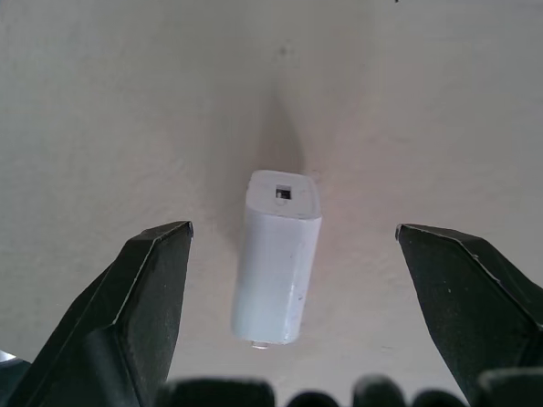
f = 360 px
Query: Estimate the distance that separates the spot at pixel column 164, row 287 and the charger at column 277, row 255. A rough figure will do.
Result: Around 4 cm, point to point.
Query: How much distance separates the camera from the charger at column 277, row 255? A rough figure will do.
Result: The camera is 11 cm from the charger at column 277, row 255.
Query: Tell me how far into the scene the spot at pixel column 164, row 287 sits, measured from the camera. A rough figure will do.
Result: About 8 cm.
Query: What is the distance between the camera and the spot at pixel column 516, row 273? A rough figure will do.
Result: 7 cm.
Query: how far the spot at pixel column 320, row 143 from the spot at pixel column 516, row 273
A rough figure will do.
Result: I get 8 cm.
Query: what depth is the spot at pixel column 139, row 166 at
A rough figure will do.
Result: It's about 14 cm away.
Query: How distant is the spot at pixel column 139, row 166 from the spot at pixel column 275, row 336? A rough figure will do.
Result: My estimate is 8 cm.
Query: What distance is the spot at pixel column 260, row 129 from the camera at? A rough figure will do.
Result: About 13 cm from the camera.
